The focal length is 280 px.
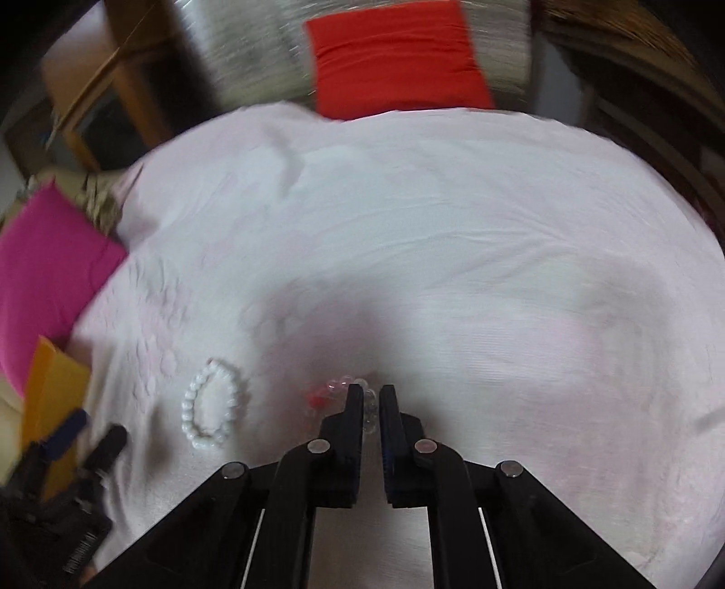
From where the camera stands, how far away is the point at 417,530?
0.363 ft

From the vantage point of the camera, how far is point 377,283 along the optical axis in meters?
0.187

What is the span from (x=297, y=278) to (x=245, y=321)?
52 mm

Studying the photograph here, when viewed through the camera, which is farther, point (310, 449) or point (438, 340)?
point (438, 340)

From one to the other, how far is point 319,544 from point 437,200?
26.9 cm

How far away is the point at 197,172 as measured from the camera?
1.190ft

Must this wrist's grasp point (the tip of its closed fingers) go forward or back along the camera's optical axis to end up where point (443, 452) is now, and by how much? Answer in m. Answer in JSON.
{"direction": "back", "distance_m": 0.059}

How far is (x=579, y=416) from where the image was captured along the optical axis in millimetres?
118

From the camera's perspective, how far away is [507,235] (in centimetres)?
19.0

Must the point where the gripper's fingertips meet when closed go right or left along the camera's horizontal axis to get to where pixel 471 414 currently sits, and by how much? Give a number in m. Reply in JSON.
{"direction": "right", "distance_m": 0.054}

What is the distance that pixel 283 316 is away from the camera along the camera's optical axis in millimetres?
191

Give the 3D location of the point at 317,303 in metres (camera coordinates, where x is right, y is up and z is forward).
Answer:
(-0.033, 0.011, 0.189)

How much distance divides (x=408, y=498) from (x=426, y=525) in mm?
77

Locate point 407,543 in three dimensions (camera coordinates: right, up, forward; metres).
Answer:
(0.021, -0.114, 0.108)

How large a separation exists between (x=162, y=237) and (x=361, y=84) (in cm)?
50.1

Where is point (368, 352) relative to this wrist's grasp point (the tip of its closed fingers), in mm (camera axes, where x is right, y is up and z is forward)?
(0, 17, 36)

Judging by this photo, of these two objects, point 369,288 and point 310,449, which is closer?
point 310,449

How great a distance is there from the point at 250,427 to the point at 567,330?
211 mm

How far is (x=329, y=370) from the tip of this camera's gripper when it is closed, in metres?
0.043

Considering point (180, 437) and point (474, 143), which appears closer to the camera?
point (180, 437)

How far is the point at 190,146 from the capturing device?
376 mm

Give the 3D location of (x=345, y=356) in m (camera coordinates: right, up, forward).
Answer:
(-0.012, -0.022, 0.167)

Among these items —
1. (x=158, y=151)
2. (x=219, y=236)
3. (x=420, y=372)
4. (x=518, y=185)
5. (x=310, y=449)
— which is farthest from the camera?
(x=158, y=151)

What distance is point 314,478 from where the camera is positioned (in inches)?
2.60

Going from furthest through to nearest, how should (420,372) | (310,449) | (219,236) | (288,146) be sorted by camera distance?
(288,146) > (219,236) > (420,372) > (310,449)

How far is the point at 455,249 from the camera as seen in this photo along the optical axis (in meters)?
0.190

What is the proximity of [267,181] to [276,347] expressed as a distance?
24.3cm
